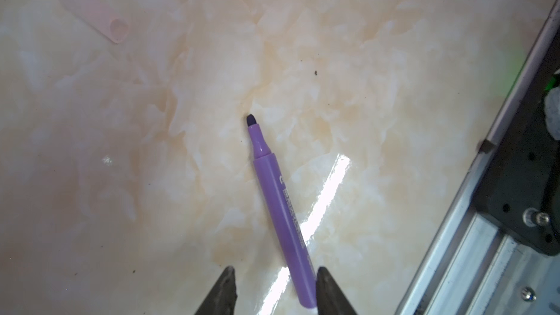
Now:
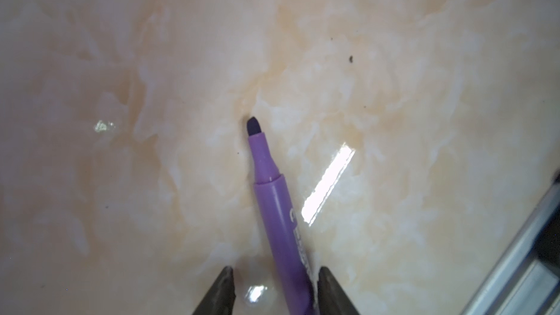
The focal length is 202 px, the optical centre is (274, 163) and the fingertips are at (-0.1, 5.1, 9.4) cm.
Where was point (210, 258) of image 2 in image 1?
[224, 220]
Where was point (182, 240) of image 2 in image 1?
[202, 208]
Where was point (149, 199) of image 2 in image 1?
[179, 177]
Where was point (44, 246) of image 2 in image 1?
[103, 215]
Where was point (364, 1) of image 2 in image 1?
[322, 35]
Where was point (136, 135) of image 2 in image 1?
[170, 132]
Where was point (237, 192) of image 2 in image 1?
[242, 169]
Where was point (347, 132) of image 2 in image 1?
[318, 122]
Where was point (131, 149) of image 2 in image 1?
[166, 142]
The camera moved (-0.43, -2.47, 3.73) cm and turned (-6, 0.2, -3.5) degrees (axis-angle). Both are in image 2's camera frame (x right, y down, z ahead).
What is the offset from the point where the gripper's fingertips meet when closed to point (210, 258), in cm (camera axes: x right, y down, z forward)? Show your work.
Match in image 1: (224, 220)
Lens distortion: small
With the camera's turn undone = (224, 220) rotated by (6, -0.2, 3.5) degrees = (222, 195)
Disparity in y = 195 - 258 = -63 px
Pixels from centre = 195 - 163 = 32 px
Depth = (focal length * move down - pixels from centre * move ahead) / disparity = (202 * (-2.47) - 32 * 3.73) / (-63) = (-498.94 - 119.36) / (-63) = -618.3 / (-63) = 9.8 cm
Right of the camera: about -3.1 cm
Down from the camera: about 4.3 cm
From the fingertips = (right, down, depth) - fingertips = (-3.1, 4.3, 9.8) - (-0.1, 5.1, 9.4) = (-3.0, -0.8, 0.4) cm
Would closing now pinch that exact spot? maybe
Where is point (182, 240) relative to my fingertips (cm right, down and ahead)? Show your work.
Match in image 1: (202, 208)
Lens distortion: small
With the camera's turn undone = (202, 208) rotated by (6, -0.2, 3.5) degrees = (200, 182)
Disparity in y = 182 - 240 = -58 px
Pixels from centre = 182 - 163 = 19 px
Depth = (focal length * move down - pixels from centre * move ahead) / disparity = (202 * (-2.47) - 19 * 3.73) / (-58) = (-498.94 - 70.87) / (-58) = -569.81 / (-58) = 9.8 cm
Right of the camera: about -4.5 cm
Down from the camera: about 3.5 cm
From the fingertips = (right, down, depth) - fingertips = (-4.5, 3.5, 9.8) - (-0.1, 5.1, 9.4) = (-4.4, -1.6, 0.4) cm
Would closing now pinch that exact spot? maybe
